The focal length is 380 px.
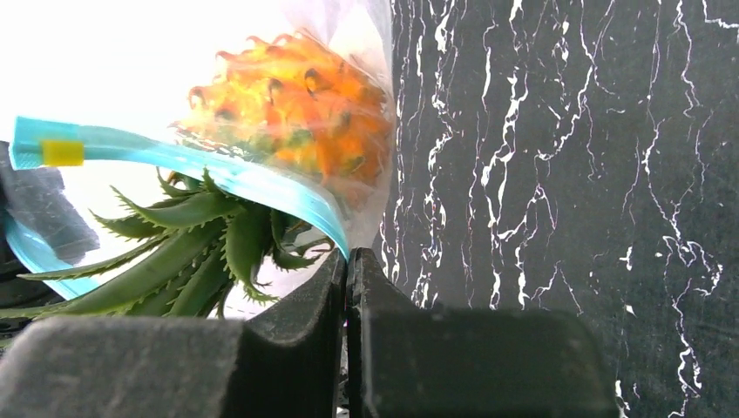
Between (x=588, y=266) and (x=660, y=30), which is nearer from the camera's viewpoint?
(x=660, y=30)

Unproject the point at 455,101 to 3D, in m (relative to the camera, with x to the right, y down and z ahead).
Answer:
(0.098, -0.127, 0.431)

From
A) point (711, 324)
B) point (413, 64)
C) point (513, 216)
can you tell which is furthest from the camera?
point (413, 64)

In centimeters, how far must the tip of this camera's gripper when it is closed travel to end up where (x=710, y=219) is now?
21.0

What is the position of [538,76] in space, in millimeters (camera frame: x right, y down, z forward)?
(145, -117, 321)

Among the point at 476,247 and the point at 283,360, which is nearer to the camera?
the point at 283,360

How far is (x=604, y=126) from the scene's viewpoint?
0.268 m

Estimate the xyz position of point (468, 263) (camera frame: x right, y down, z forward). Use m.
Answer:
(0.108, 0.056, 0.415)

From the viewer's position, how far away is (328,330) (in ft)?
0.295

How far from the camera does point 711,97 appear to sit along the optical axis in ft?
0.689

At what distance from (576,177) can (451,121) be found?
0.181m

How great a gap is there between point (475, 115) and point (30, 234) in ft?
1.214

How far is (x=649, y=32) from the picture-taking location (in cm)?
23.9

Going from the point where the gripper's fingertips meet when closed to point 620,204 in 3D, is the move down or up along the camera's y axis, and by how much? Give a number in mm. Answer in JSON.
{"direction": "up", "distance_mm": 23}

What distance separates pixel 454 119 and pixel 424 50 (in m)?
0.121

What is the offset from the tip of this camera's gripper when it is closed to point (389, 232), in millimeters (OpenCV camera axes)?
(40, 13, 449)

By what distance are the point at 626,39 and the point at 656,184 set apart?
0.101 metres

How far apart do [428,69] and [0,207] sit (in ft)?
1.433

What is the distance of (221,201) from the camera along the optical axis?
0.472 feet

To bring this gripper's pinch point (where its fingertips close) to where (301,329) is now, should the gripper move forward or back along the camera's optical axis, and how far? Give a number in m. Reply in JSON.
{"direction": "back", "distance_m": 0.079}

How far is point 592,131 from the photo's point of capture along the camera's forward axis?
0.277 metres

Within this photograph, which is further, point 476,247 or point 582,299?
point 476,247

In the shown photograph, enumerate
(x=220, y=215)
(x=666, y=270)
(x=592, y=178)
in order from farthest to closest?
(x=592, y=178) → (x=666, y=270) → (x=220, y=215)

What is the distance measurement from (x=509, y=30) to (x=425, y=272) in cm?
29.5

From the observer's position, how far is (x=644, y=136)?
0.795ft

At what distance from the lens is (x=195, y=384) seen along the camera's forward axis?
0.030 meters

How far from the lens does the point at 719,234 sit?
20.7 cm
